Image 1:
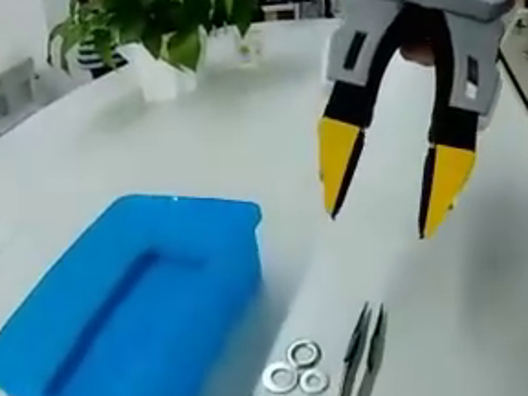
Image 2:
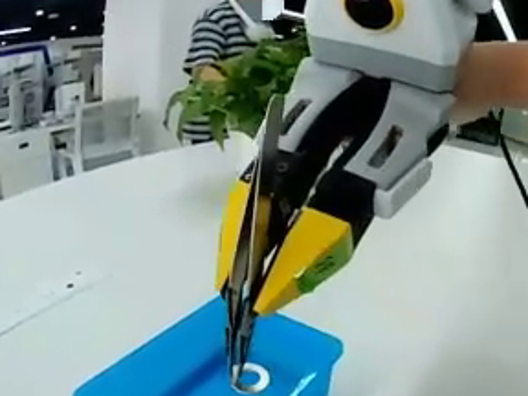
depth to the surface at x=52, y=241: 58.7 cm
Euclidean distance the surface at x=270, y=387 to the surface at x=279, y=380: 1.2 cm
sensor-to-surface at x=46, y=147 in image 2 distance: 232.4 cm
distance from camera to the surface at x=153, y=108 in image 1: 67.8 cm
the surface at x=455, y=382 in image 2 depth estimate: 28.1 cm
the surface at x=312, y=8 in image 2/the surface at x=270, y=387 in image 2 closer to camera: the surface at x=312, y=8 in image 2
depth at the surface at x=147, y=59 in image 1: 67.3 cm
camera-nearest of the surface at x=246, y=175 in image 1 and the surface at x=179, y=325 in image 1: the surface at x=179, y=325 in image 1
